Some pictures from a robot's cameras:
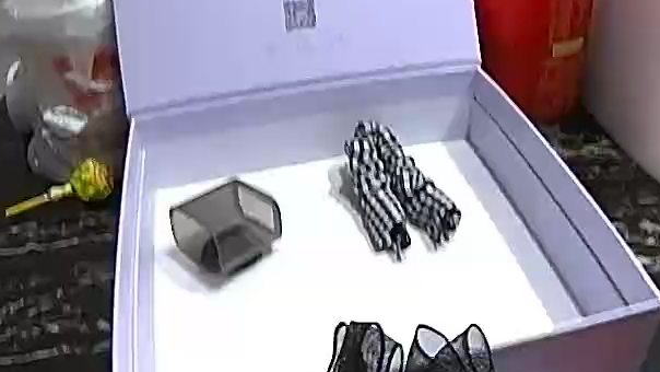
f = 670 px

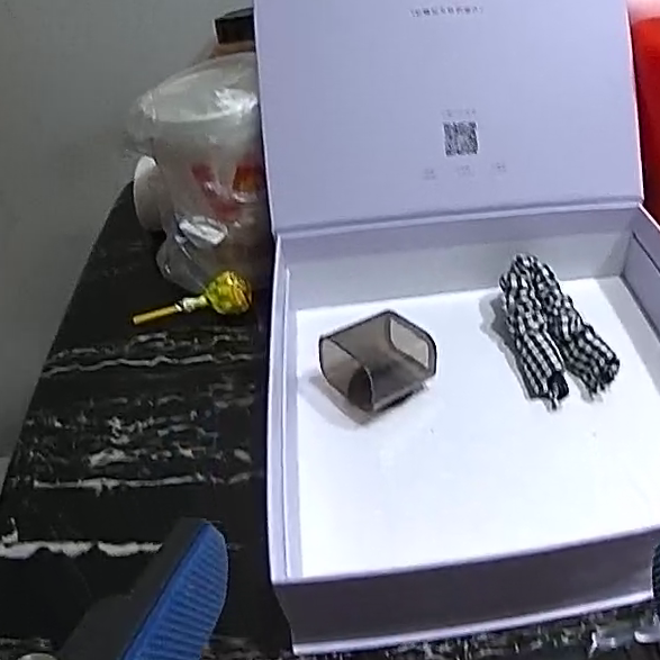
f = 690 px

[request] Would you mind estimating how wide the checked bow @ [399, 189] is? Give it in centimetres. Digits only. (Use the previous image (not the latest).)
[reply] 4.5
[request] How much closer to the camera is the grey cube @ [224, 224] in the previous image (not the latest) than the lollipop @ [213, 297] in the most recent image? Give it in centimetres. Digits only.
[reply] 7.9
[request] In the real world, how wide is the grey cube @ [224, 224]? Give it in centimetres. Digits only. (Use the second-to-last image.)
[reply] 5.9
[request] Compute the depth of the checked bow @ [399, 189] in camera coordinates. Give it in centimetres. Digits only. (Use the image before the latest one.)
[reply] 38.3
